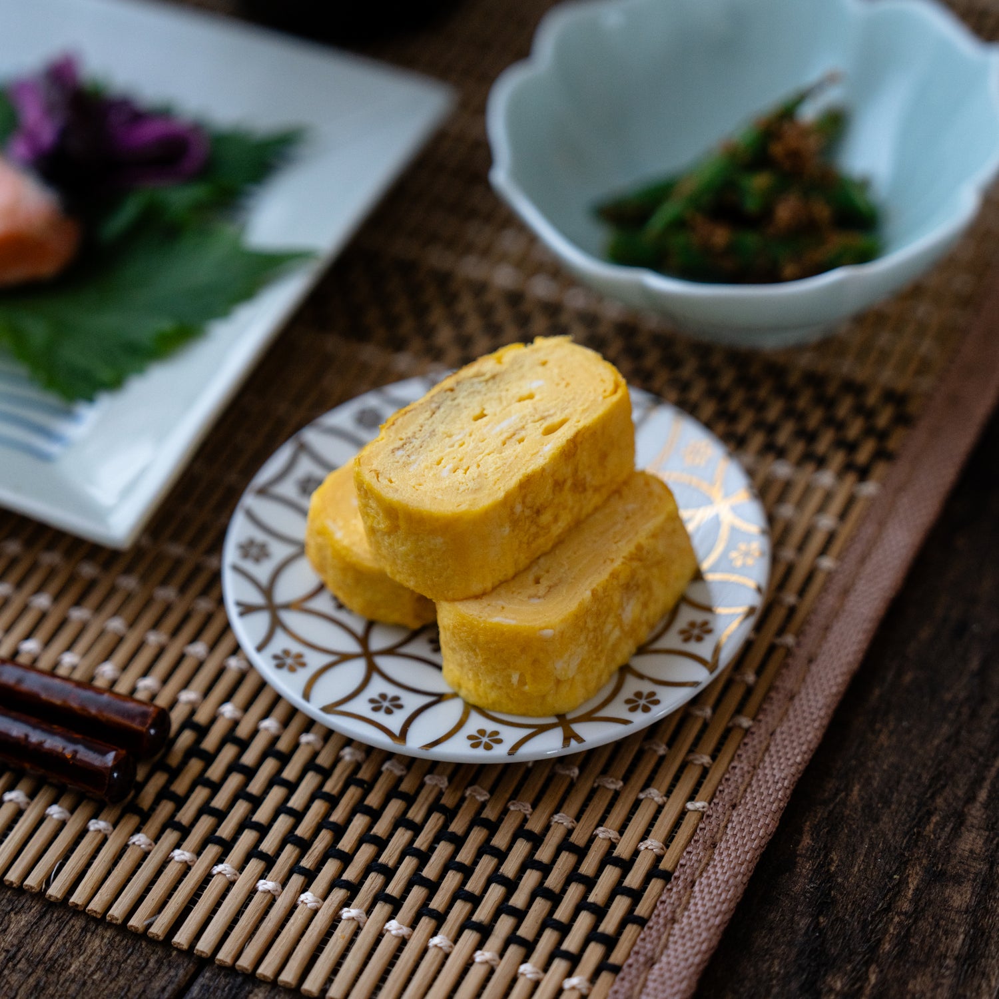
<question>Judge whether the small white plate at pixel 405,661 lies more than 20 inches away from the camera.</question>
<answer>Nope.</answer>
<question>Find the depth of the purple pickled vegetable at pixel 98,138. I need it in inches.</question>
<answer>17.6 inches.</answer>
<question>The tamagoyaki slice at pixel 495,467 to the small white plate at pixel 405,661, how far (inches)?</question>
<answer>1.8 inches.</answer>
